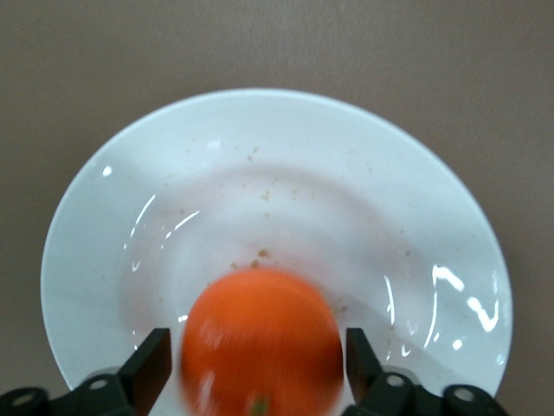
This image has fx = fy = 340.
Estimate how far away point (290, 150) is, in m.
0.157
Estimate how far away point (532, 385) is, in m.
0.191
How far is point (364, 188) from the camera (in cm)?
15.7
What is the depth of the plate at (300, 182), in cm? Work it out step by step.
Actual size ≈ 20.5 cm
Edges: (47, 236), (497, 244)
Size in the image = sqrt((497 - 47)^2 + (244 - 236)^2) = 450 px
Depth = focal length * actual size / size in the image = 340 * 20.5 / 450 = 15.5 cm
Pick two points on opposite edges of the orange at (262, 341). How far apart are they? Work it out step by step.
Actual size ≈ 6.5 cm
Edges: (183, 341), (340, 341)
Size in the image = 340 - 183 = 157 px
